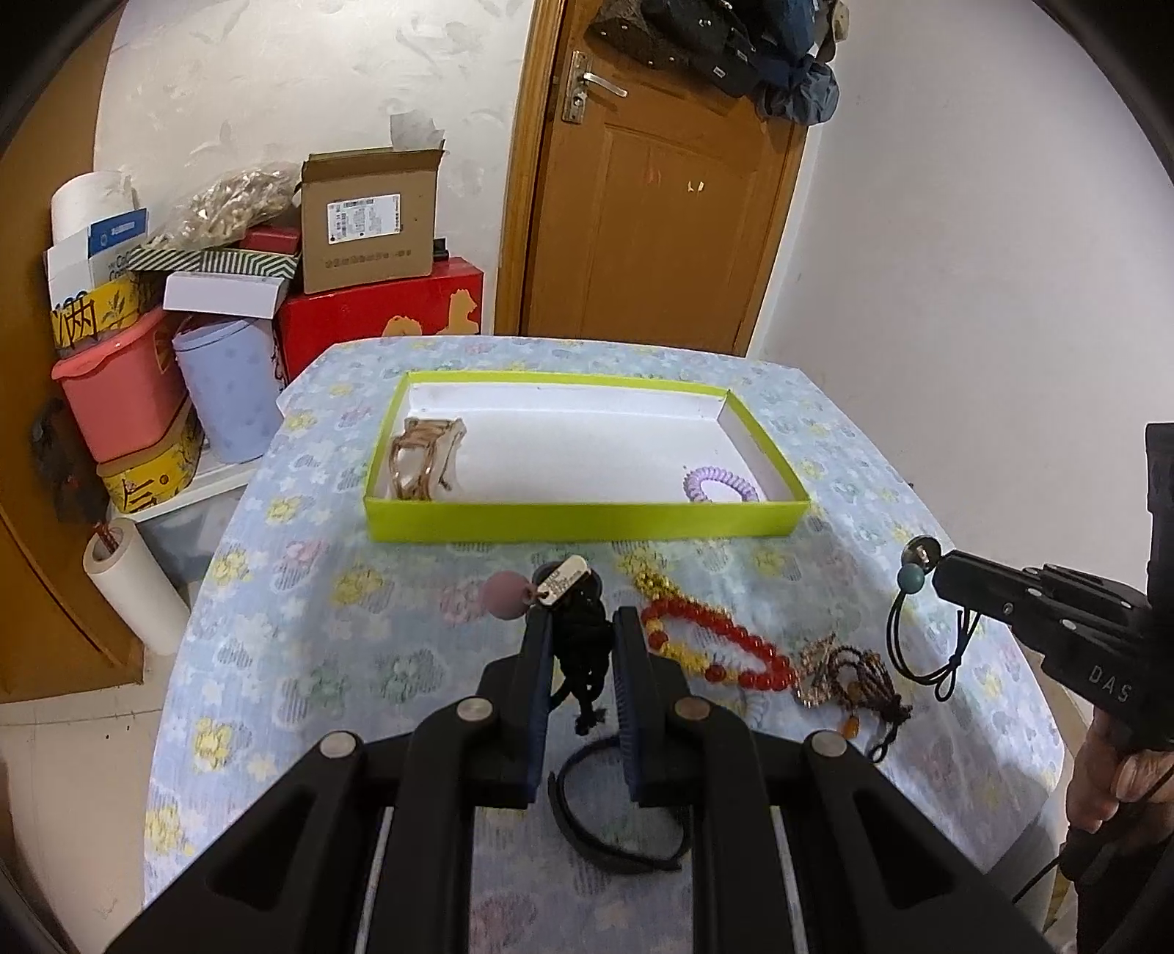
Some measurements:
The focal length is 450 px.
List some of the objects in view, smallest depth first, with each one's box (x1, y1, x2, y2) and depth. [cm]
1. brown braided bracelet: [795, 633, 912, 763]; 20.7 cm
2. yellow-green box tray: [364, 371, 810, 543]; 23.0 cm
3. purple spiral hair tie: [684, 466, 759, 503]; 31.2 cm
4. red box: [238, 225, 302, 255]; 49.1 cm
5. blue plastic bin: [173, 316, 285, 463]; 54.0 cm
6. brown cardboard box: [302, 148, 443, 294]; 59.3 cm
7. red box: [277, 257, 484, 379]; 77.3 cm

